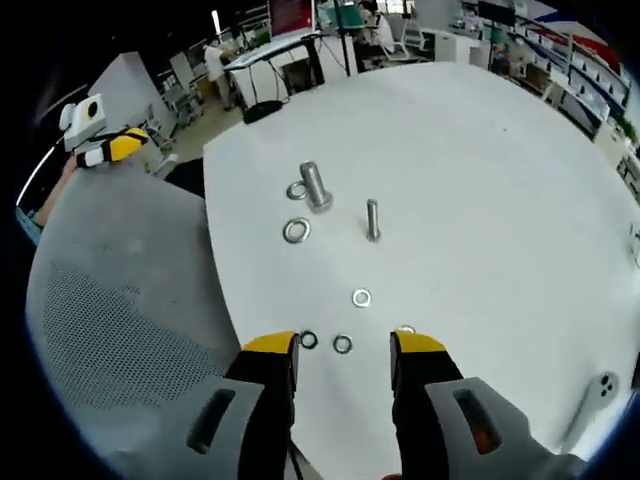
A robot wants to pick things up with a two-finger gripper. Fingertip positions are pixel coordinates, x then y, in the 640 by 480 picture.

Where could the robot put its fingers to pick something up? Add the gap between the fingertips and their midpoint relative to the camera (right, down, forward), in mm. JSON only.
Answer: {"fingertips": [[297, 186], [331, 182]], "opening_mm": 41, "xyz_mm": [-23, -65, 239]}

